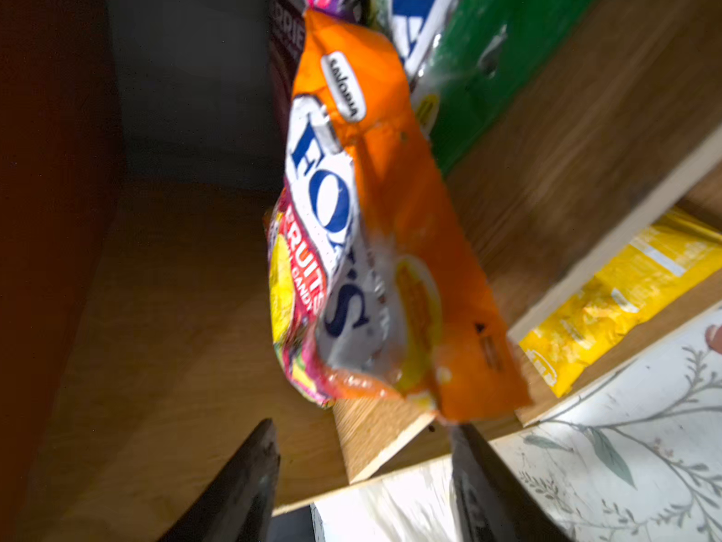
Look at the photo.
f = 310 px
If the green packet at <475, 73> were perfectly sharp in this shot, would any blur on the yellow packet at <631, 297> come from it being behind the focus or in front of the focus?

behind the focus

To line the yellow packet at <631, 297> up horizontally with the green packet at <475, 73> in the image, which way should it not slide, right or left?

right

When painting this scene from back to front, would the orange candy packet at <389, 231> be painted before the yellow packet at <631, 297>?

no

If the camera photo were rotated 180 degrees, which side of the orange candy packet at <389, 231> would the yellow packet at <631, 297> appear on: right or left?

left

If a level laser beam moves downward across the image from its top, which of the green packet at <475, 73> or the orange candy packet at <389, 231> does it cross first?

the green packet

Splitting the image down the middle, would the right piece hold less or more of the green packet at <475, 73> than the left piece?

more

